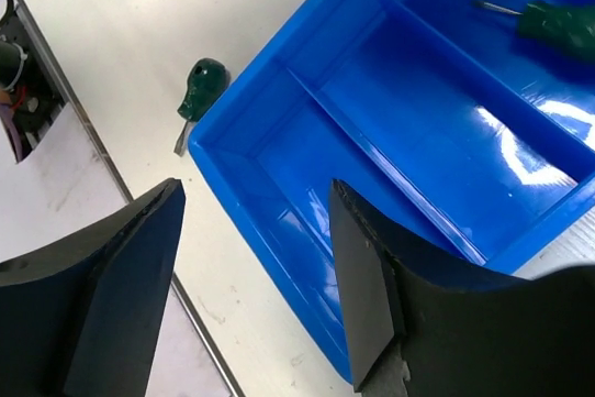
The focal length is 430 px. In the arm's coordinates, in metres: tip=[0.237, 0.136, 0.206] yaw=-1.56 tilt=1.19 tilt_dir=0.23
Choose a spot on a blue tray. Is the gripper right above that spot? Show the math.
Blue tray: pixel (399, 90)
Where the gripper would land: (390, 223)
Error right in the image ≈ 0.013 m
Error up in the image ≈ 0.098 m
Image right, in the arm's axes = (cos(yaw), sin(yaw)) = (cos(-1.56), sin(-1.56)) = (0.011, -1.000)
Image up, in the arm's axes = (-sin(yaw), cos(yaw)) = (1.000, 0.011)
Move = error right · image right + error up · image up = 0.013 · (0.011, -1.000) + 0.098 · (1.000, 0.011) = (0.098, -0.012) m
New position = tip + move = (0.237, 0.136) + (0.098, -0.012) = (0.335, 0.124) m
Distance to move = √(0.098² + (-0.012)²) = 0.099 m
Lined up (within 0.02 m)? 0.099 ≥ 0.02, so no
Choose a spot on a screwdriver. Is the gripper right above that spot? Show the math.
Screwdriver: pixel (586, 33)
Where the gripper would land: (390, 223)
Error right in the image ≈ 0.128 m
Error up in the image ≈ 0.103 m
Image right, in the arm's axes = (cos(yaw), sin(yaw)) = (cos(-1.56), sin(-1.56)) = (0.011, -1.000)
Image up, in the arm's axes = (-sin(yaw), cos(yaw)) = (1.000, 0.011)
Move = error right · image right + error up · image up = 0.128 · (0.011, -1.000) + 0.103 · (1.000, 0.011) = (0.104, -0.127) m
New position = tip + move = (0.237, 0.136) + (0.104, -0.127) = (0.341, 0.009) m
Distance to move = √(0.104² + (-0.127)²) = 0.164 m
Lined up (within 0.02 m)? 0.164 ≥ 0.02, so no
